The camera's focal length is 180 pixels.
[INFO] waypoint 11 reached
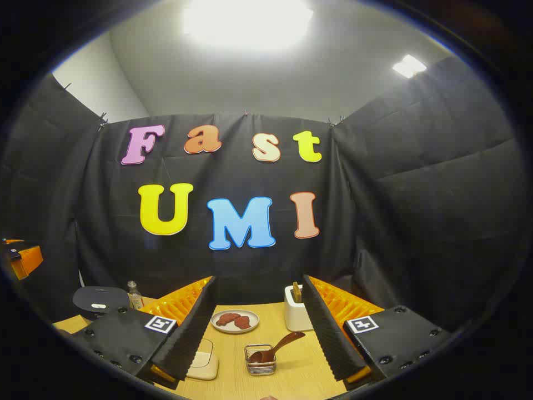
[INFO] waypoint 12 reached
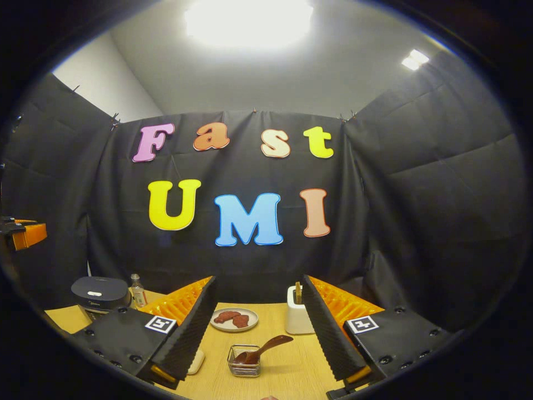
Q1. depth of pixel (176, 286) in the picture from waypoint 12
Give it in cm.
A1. 78.6 cm

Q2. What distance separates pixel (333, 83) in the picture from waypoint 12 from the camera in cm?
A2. 179.5 cm

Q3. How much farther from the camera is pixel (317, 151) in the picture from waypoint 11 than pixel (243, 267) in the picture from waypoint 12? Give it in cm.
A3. 33.5 cm

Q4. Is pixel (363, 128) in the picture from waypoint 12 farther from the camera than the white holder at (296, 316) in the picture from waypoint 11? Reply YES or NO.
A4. YES

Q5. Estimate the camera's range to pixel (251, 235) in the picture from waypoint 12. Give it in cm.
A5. 91.3 cm

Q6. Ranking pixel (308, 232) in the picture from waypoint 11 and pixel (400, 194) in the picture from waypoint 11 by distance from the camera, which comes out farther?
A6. Pixel (308, 232) in the picture from waypoint 11

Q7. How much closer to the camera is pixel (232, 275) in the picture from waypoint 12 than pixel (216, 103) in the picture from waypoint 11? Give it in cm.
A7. 150.9 cm

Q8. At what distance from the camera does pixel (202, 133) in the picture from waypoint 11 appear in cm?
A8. 105.0 cm

